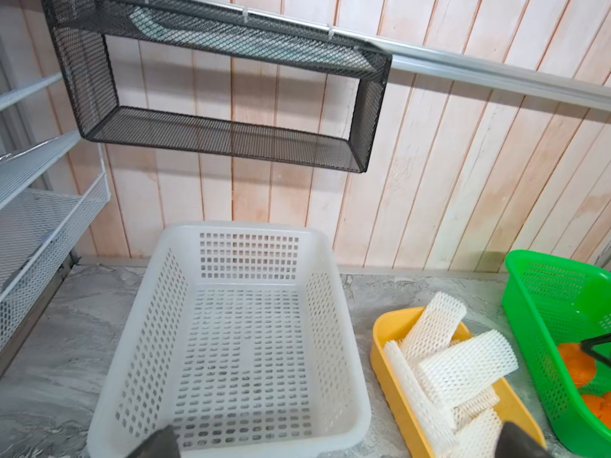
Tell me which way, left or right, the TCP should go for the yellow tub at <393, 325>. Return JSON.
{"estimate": "right"}
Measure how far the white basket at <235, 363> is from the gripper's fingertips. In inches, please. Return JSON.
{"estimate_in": 16.1}
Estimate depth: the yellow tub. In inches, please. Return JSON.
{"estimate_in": 20.3}
